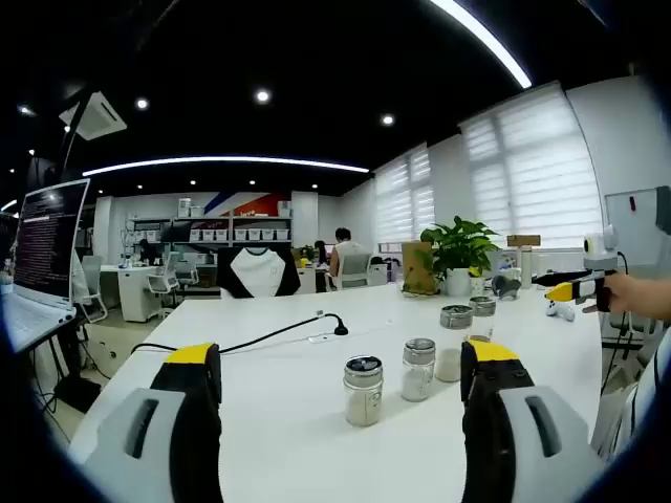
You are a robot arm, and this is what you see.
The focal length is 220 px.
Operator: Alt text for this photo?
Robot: A fisheye view of a bright office with glass jars and a potted plant on a white table.
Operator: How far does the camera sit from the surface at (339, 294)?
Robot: 1.10 metres
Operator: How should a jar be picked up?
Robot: Grip it gently around its sides and keep it upright, since it looks like glass.
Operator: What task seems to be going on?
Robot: Two yellow-tipped grippers seem to be getting ready to handle the jars on the table, though the exact task isn't clear.
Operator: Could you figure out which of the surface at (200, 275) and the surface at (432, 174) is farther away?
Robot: the surface at (200, 275)
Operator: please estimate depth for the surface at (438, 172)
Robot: 2.90 metres
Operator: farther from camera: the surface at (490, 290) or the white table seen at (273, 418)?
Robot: the surface at (490, 290)
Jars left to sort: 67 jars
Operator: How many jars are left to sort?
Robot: There are 67 jars left to sort.
